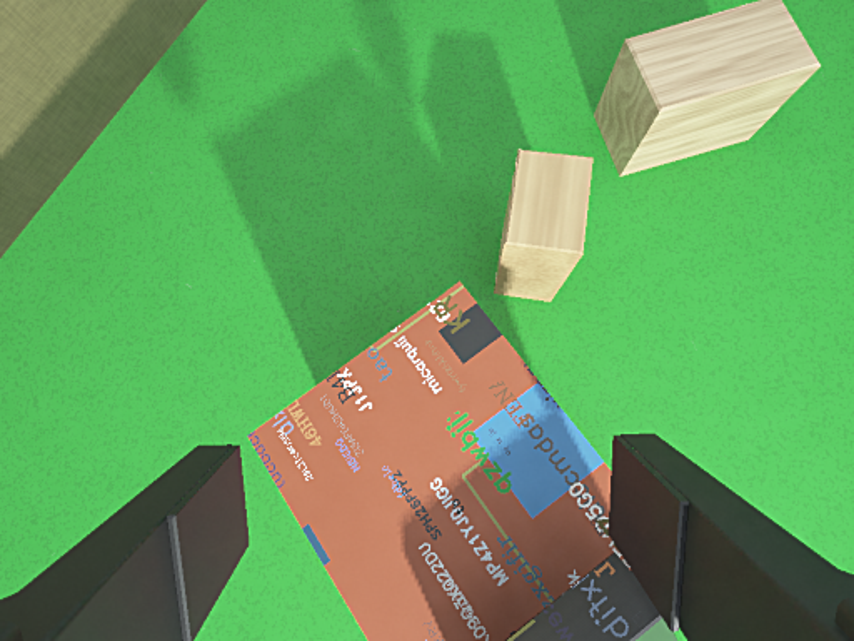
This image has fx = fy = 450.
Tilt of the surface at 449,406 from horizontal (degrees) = 0°
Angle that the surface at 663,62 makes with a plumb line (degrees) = 90°
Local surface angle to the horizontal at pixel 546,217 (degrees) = 0°
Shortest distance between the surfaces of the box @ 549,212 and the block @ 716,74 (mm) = 44mm
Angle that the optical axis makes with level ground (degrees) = 76°
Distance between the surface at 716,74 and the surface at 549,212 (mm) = 103mm
